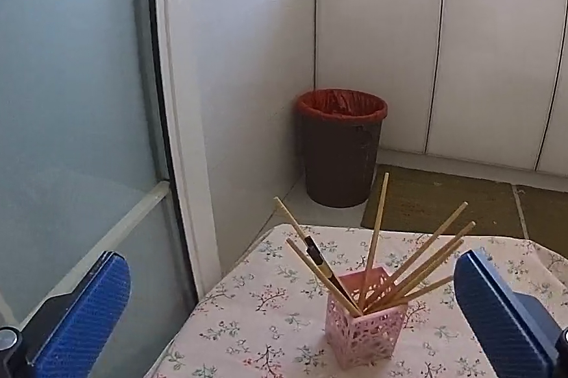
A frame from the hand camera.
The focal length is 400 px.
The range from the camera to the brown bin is 111 centimeters.
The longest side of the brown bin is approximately 37 centimeters.
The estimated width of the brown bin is 24 centimeters.
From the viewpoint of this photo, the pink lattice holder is 40 centimeters away.
